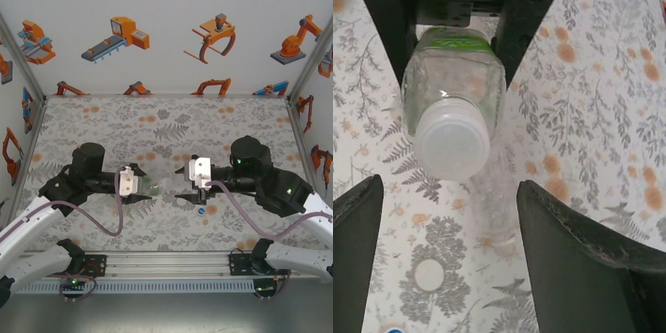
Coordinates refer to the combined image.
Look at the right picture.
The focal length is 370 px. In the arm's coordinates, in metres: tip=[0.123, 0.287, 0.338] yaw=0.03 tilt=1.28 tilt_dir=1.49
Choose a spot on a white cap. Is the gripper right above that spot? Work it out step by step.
White cap: pixel (451, 138)
Going straight down, the gripper lands at: (353, 253)
Error right in the image ≈ 0.000 m
Error up in the image ≈ 0.021 m
Image right, in the arm's axes = (cos(yaw), sin(yaw)) = (cos(0.03), sin(0.03)) = (1.000, 0.030)
Image up, in the arm's axes = (-sin(yaw), cos(yaw)) = (-0.030, 1.000)
Move = error right × image right + error up × image up = 0.000 × (1.000, 0.030) + 0.021 × (-0.030, 1.000) = (-0.001, 0.021) m
Target = tip + move = (0.123, 0.287) + (-0.001, 0.021) = (0.122, 0.308) m
Distance to move = √((-0.001)² + 0.021²) = 0.021 m
Lined up (within 0.02 m)? 0.021 ≥ 0.02, so no
